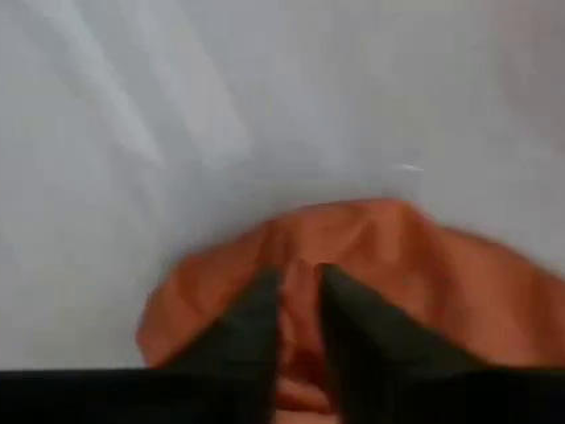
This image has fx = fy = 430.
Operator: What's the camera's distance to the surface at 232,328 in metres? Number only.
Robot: 0.071
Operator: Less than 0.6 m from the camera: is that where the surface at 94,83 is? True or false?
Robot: True.
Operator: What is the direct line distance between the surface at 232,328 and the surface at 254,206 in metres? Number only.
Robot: 0.187
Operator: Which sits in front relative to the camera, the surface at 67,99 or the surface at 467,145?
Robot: surface at 67,99
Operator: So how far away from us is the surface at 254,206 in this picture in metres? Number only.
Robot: 0.256
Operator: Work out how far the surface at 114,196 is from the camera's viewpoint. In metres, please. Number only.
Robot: 0.244
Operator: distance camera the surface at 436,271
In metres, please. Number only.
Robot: 0.249
